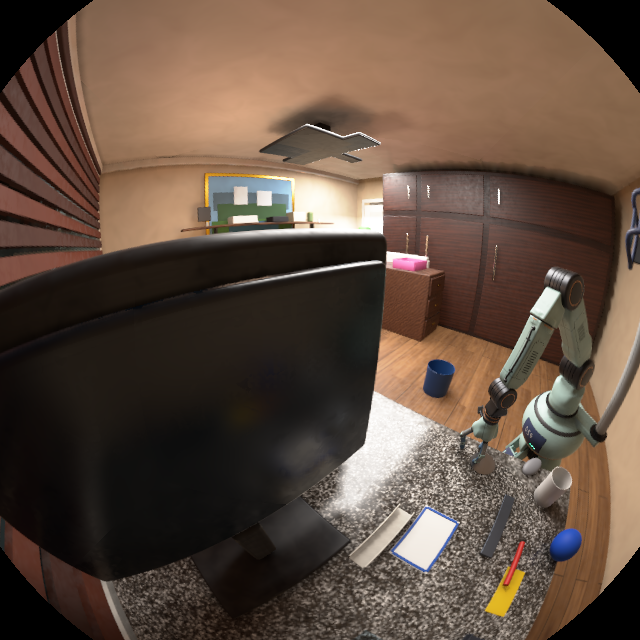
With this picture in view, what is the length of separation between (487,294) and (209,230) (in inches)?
163.69

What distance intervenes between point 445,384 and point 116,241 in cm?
413.4

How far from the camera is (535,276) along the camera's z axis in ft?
7.30

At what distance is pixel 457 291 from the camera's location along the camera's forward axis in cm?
321.5

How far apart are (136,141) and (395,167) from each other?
3986 mm

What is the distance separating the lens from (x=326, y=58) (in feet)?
2.78

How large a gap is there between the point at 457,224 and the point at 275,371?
3718 millimetres

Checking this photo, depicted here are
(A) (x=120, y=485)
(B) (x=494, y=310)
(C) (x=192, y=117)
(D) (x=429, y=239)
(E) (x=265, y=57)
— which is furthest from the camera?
(D) (x=429, y=239)

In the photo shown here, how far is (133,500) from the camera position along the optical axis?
0.12 meters

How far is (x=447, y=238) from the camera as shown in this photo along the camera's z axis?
3101 mm

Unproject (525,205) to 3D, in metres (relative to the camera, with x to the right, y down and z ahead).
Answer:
(2.754, -1.535, 2.045)

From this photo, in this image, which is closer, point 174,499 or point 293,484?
point 174,499

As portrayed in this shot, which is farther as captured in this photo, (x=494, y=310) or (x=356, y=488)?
(x=494, y=310)

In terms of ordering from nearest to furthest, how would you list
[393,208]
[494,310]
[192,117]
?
[192,117], [494,310], [393,208]

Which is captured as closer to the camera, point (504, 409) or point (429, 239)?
point (504, 409)

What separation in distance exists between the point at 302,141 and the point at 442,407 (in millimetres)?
2832

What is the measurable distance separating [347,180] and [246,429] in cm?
534.7

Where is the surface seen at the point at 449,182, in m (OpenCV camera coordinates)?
(1.949, -2.070, 2.766)

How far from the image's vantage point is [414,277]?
2.92 meters

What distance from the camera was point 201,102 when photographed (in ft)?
3.92

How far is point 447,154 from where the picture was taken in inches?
94.36

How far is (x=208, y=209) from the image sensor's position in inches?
105.73

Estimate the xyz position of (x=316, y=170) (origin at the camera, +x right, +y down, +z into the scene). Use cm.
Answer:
(-6.7, -285.5, 389.4)
